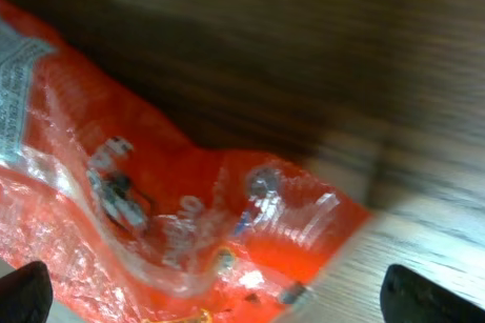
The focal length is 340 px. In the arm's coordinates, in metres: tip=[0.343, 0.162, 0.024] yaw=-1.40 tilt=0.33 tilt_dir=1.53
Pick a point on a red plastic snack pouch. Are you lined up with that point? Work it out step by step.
Red plastic snack pouch: at (183, 235)
Spot straight below the gripper: (215, 277)
Gap right in the picture ≈ -0.009 m
Gap up in the picture ≈ 0.013 m
Picture right, in the arm's axes = (cos(yaw), sin(yaw)) = (cos(-1.40), sin(-1.40)) = (0.170, -0.985)
Picture up, in the arm's axes = (-sin(yaw), cos(yaw)) = (0.985, 0.170)
Move = gap right × picture right + gap up × picture up = -0.009 × (0.170, -0.985) + 0.013 × (0.985, 0.170) = (0.011, 0.011) m
New position = tip + move = (0.343, 0.162) + (0.011, 0.011) = (0.354, 0.173) m
Length of the move = √(0.011² + 0.011²) = 0.016 m
Lined up (within 0.02 m)? 0.016 < 0.02, so yes
